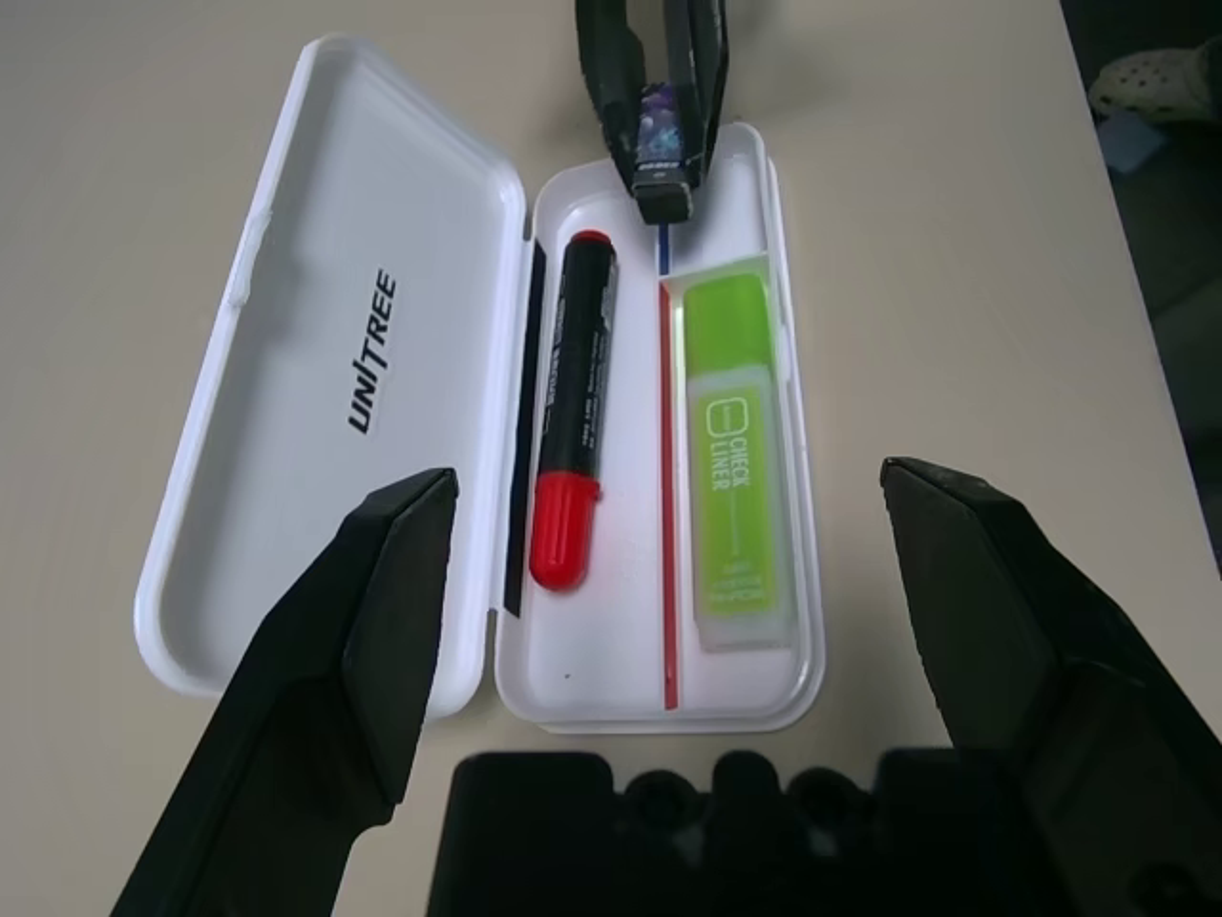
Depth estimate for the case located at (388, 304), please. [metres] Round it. about 0.22 m
